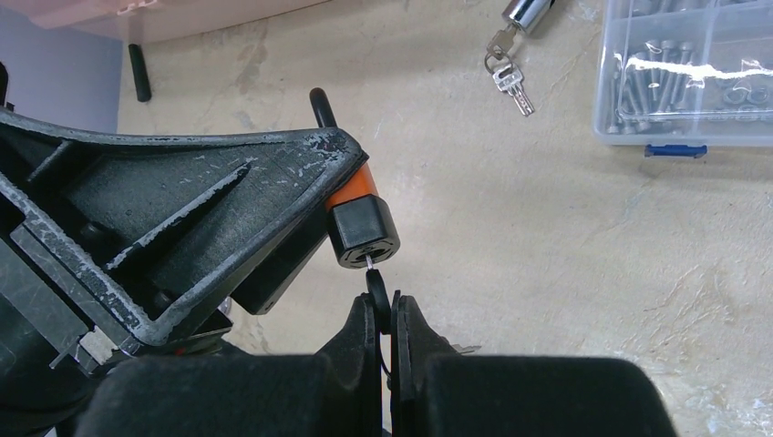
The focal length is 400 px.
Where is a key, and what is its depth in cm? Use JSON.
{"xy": [508, 76], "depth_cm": 28.6}
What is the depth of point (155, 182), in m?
0.123
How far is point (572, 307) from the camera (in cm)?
27.1
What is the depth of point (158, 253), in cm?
11.6
